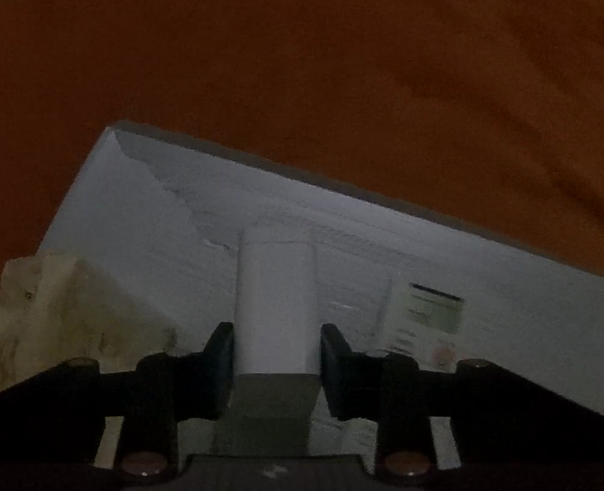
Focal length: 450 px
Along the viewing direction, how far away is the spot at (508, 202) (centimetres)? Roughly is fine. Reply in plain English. The photo places the spot at (508, 202) at a depth of 27 centimetres.
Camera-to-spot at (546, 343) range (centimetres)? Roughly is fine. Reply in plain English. From the lens, the spot at (546, 343) is about 21 centimetres away.
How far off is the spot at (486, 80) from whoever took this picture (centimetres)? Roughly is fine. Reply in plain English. The distance between the lens and the spot at (486, 80) is 31 centimetres.
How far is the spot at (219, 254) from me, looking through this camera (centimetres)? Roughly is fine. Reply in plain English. Measured from the camera, the spot at (219, 254) is 23 centimetres away.
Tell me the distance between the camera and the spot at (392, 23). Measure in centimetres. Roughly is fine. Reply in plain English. From the lens, the spot at (392, 23) is about 33 centimetres away.
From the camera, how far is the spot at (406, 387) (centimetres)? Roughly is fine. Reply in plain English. Relative to the camera, the spot at (406, 387) sits at a depth of 8 centimetres.
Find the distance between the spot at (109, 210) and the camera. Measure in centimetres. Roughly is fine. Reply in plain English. The spot at (109, 210) lies at roughly 24 centimetres from the camera.
